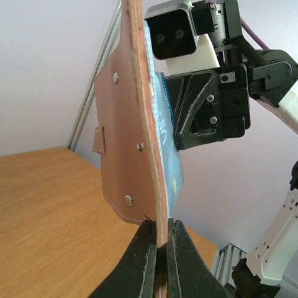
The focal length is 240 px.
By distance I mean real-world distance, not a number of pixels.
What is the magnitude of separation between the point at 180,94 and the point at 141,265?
16.2 centimetres

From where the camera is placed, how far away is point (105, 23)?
860mm

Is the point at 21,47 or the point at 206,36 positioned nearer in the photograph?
the point at 206,36

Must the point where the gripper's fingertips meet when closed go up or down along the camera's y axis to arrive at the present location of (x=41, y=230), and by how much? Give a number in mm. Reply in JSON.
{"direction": "down", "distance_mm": 153}

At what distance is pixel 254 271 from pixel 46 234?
45.6 cm

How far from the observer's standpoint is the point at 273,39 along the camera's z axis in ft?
2.268

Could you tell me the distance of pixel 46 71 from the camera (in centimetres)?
75.8

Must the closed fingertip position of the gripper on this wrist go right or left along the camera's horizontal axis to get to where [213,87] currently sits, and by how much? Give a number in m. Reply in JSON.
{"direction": "right", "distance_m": 0.052}

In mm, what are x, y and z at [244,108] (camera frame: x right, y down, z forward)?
(91, -38, 226)

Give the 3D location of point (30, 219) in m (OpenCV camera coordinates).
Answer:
(-0.278, 0.166, 0.583)

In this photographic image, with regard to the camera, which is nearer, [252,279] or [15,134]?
[252,279]

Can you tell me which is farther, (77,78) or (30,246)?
(77,78)

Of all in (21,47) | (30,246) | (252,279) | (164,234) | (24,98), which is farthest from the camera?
(24,98)

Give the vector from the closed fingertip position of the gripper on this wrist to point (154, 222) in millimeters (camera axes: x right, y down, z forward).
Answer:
(-3, -7, -9)

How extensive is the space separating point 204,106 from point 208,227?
0.727 m

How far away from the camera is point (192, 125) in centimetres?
21.5

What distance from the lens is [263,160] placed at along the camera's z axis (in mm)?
752

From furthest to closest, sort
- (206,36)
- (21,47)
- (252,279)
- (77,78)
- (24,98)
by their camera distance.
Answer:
(77,78) > (24,98) > (21,47) > (252,279) > (206,36)

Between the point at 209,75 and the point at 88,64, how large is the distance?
78.2 centimetres

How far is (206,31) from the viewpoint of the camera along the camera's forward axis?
0.208 meters

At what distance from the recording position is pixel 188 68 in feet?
0.766

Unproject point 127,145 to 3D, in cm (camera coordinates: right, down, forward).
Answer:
(-1.0, -0.2, 11.3)

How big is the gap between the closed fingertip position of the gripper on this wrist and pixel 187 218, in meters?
0.819

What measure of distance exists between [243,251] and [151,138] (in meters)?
0.872

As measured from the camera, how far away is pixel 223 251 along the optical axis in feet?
2.700

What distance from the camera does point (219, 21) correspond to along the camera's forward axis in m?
0.267

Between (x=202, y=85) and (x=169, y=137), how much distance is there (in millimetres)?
68
